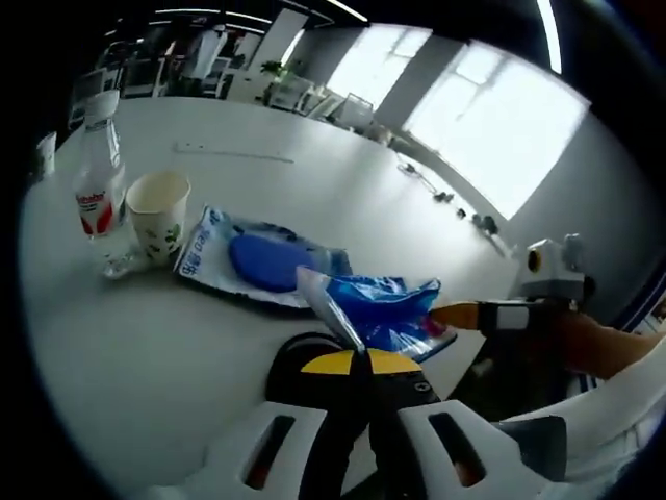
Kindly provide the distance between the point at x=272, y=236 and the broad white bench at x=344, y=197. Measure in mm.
256 mm
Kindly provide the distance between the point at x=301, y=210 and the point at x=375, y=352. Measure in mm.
312 mm
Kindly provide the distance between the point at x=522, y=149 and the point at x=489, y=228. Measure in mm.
1296 mm
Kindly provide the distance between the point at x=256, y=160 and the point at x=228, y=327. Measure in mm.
377 mm
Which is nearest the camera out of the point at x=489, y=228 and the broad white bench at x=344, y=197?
The broad white bench at x=344, y=197
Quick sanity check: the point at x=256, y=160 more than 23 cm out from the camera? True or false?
True
